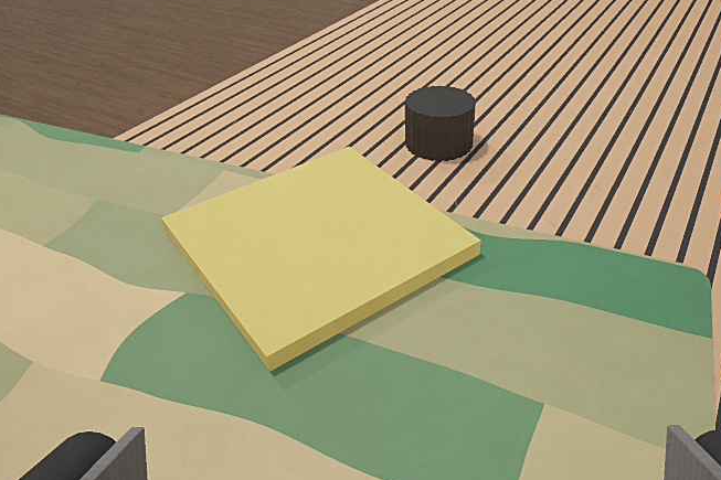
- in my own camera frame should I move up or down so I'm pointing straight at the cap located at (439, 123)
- up
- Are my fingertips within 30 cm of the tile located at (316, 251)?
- yes
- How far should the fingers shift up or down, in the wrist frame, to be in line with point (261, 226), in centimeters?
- up 2.0 cm
